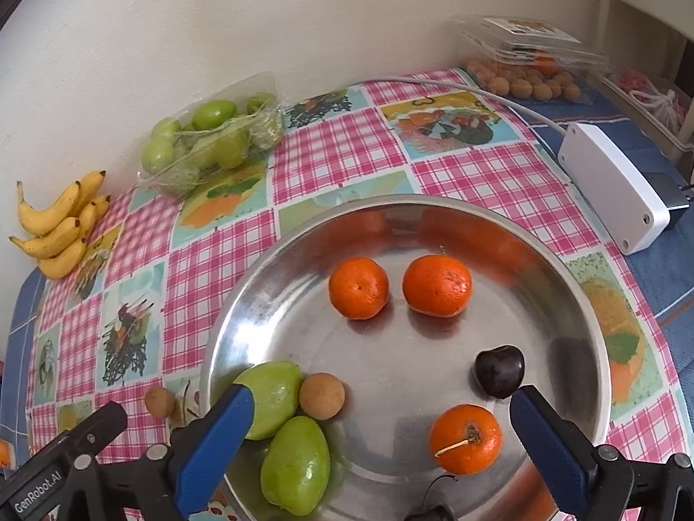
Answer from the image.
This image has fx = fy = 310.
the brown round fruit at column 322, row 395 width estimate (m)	0.026
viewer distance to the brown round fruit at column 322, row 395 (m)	0.161
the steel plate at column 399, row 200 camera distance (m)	0.198
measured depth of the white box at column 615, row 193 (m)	0.179
